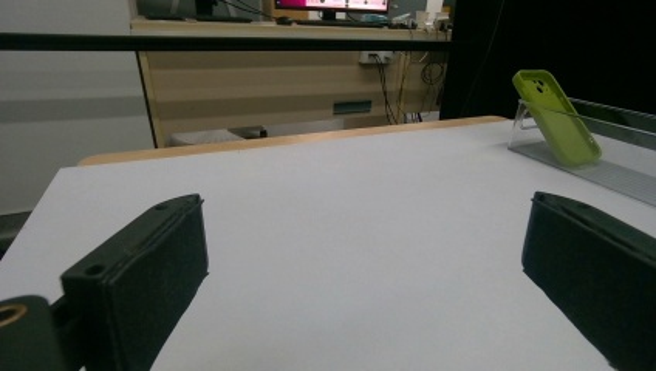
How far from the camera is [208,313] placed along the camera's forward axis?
20.6cm

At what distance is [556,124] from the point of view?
431mm

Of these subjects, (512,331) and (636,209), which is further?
(636,209)

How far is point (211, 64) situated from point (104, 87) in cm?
39.1

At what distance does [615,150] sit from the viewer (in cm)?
37.9

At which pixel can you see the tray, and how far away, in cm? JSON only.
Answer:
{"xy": [619, 176], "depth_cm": 38.0}

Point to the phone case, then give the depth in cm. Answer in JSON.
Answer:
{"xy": [556, 116], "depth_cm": 42.9}

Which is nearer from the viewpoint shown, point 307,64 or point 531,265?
point 531,265

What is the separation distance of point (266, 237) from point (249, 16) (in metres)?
1.89

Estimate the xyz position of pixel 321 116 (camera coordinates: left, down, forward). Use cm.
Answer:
(3.8, -33.6, 164.1)

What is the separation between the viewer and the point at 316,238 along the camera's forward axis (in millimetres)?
281

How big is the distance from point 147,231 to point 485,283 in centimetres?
23.2

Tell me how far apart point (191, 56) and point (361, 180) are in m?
1.19

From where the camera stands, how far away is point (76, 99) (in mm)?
1189

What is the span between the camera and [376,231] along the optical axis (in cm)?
29.5

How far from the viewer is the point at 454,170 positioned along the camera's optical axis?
42.1cm

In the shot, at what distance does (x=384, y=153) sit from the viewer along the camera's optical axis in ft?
1.52

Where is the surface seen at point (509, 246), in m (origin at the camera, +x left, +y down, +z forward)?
(-0.152, 0.051, 0.280)

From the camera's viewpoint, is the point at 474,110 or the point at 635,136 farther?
the point at 474,110
